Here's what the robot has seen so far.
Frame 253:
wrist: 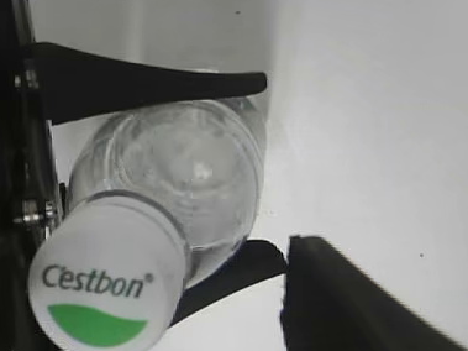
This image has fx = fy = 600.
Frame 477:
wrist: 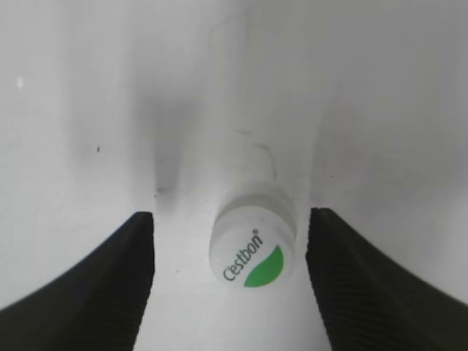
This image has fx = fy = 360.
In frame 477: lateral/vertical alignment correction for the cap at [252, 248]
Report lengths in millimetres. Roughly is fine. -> 7 mm right, 3 mm down
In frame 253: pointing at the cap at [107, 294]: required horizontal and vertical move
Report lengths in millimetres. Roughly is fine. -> 9 mm left, 2 mm down
